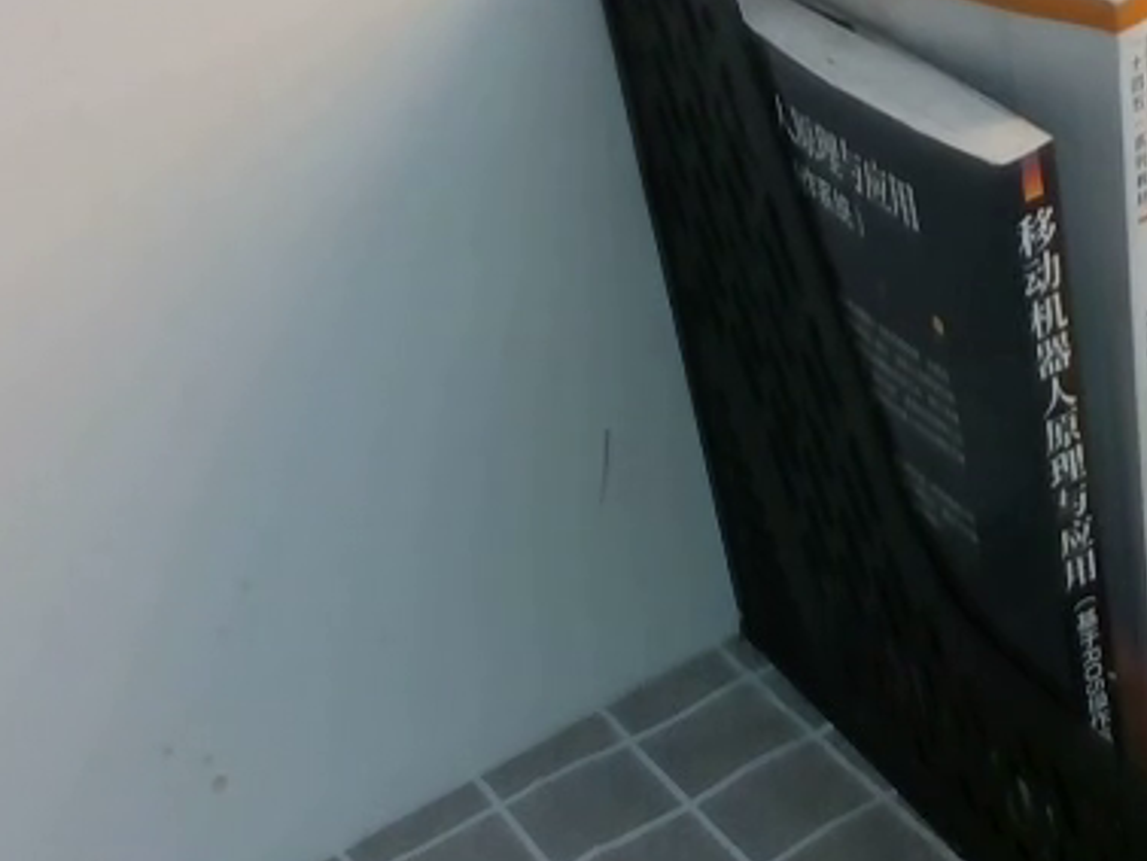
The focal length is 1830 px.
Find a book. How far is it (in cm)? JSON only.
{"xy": [926, 181], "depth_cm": 39.5}
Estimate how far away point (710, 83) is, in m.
0.471
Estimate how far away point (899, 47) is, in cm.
41.6
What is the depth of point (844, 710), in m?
0.606
